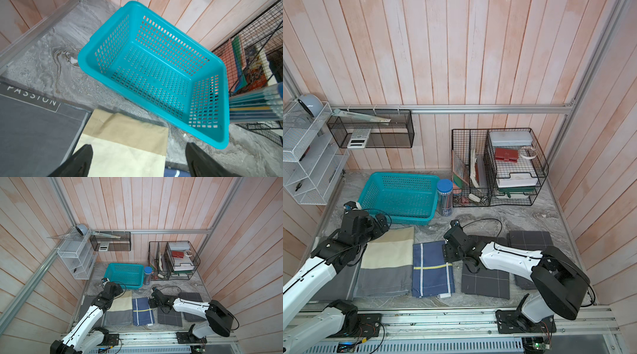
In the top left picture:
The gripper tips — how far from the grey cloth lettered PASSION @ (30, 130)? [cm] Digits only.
23.7

